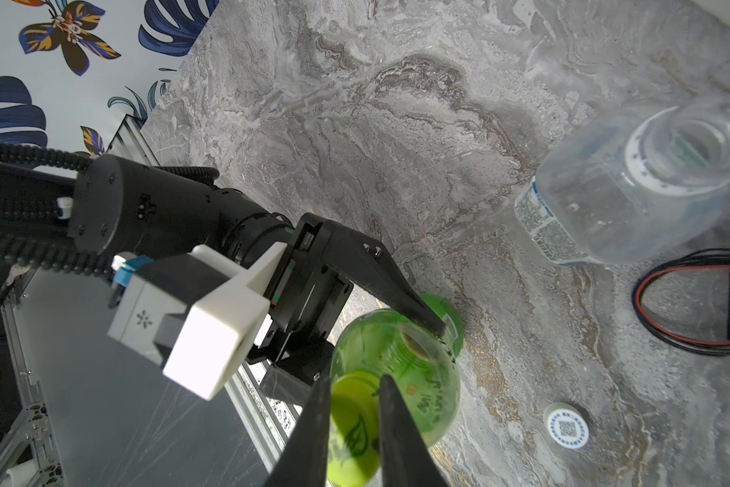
Question: What is the lateral distance, with direction, from the gripper tips to the green bottle located at (383, 345)? In centimetres, please. Answer in JSON. Use signs: + is right.
Answer: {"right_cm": 1.2}

Question: How far should the hand move laterally to line up with the white cap located at (566, 424)? In centimetres, please. Answer in JSON. Positive means right.
Answer: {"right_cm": 17.9}

Question: I need to point straight at the yellow-green cap located at (353, 455). How much left/right, how much up/down? In centimetres, please. Answer in JSON. Count right and down as positive.
Answer: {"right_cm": -0.1, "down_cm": 1.1}

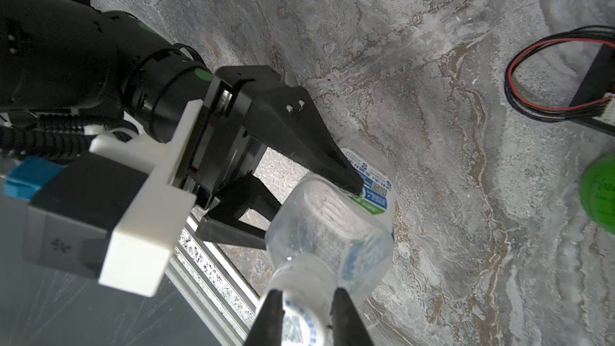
Question: What is the lateral distance, with direction, from the gripper tips to the QR code located at (293, 334)? In centimetres, please. Answer in JSON. Positive means right.
Answer: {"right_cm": -0.6}

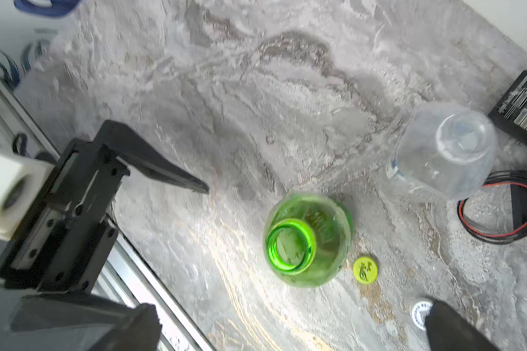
Question: What is the lateral distance, with direction, from the gripper tips to the yellow cap located at (364, 269)? In centimetres, please. Answer in JSON. Count right as positive.
Answer: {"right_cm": 8.3}

